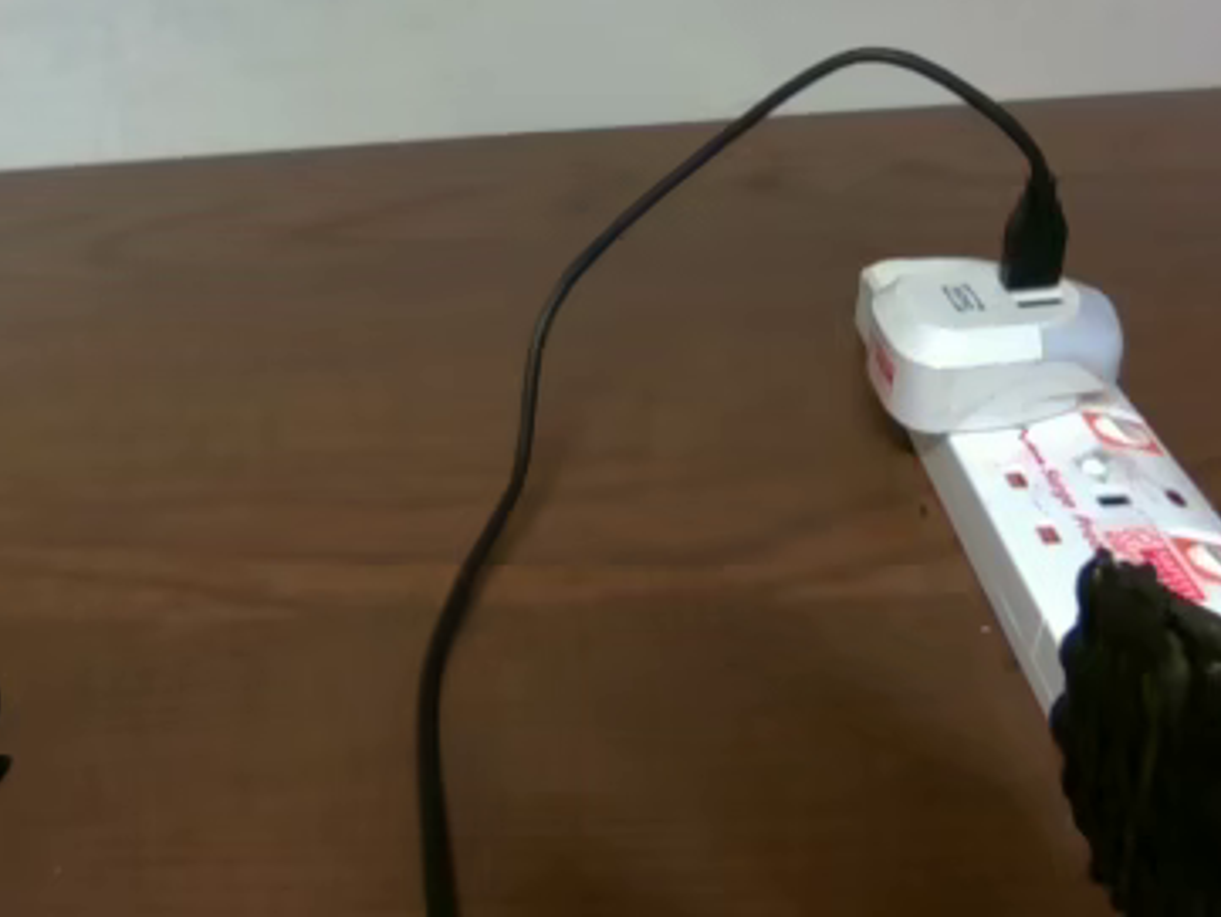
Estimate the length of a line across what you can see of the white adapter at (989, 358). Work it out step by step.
Actual size: about 5.3 cm
Opposite edges: (989, 262), (989, 428)
Apparent size = 428 - 262 = 166 px
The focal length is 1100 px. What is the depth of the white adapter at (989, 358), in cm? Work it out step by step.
Depth = focal length * actual size / apparent size = 1100 * 5.3 / 166 = 35.1 cm
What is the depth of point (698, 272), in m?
0.473
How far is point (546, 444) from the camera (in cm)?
38.5
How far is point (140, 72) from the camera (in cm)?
60.8
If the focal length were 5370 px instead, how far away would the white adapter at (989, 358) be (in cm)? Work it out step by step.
Depth = focal length * actual size / apparent size = 5370 * 5.3 / 166 = 171.5 cm
